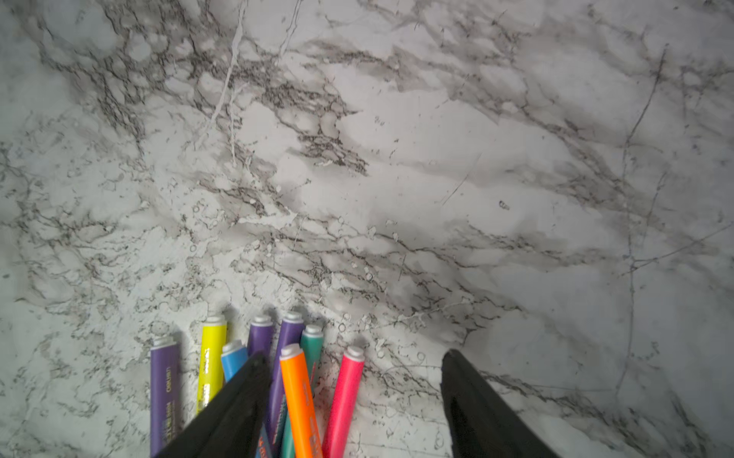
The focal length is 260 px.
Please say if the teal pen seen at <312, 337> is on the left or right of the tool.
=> left
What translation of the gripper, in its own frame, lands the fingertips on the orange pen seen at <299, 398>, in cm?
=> left 3.7; down 7.5; forward 3.4
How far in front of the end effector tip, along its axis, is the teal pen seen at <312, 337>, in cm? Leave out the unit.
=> 6.4
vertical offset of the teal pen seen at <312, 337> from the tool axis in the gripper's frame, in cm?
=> down 6.0
